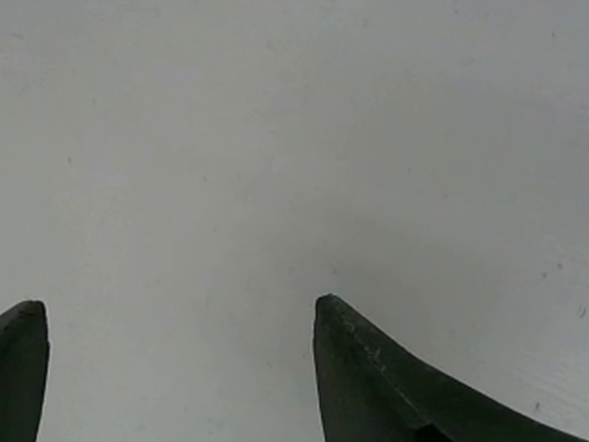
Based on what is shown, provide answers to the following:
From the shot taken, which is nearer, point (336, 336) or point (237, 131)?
point (336, 336)

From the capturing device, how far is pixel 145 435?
412mm

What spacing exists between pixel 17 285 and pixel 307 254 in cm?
21.4

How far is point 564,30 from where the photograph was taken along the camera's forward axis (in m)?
0.271

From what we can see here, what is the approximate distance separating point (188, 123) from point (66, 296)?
14.2cm

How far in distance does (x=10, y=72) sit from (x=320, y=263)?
22.5 centimetres

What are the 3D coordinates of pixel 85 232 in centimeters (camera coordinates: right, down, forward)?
(-12.1, 0.6, 40.9)

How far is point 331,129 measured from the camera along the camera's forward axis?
322 millimetres

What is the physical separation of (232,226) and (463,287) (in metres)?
0.114

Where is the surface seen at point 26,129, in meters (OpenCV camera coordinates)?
(-0.160, -0.055, 0.418)

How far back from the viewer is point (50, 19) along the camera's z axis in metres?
0.393

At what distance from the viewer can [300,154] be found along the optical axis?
1.088 ft

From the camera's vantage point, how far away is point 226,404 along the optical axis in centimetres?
37.9

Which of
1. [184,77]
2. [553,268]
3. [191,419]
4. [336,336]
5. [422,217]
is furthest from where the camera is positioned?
[191,419]

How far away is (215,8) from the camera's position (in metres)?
0.340

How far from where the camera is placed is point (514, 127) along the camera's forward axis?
285 mm

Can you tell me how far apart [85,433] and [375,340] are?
371 mm

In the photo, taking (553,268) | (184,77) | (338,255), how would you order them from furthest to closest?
1. (184,77)
2. (338,255)
3. (553,268)

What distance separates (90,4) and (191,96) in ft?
0.268

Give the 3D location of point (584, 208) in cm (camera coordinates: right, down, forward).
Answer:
(10.5, -0.5, 27.9)

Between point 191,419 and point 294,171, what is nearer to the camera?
point 294,171

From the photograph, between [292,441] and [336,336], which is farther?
[292,441]

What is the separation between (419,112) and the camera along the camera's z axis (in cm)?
30.2
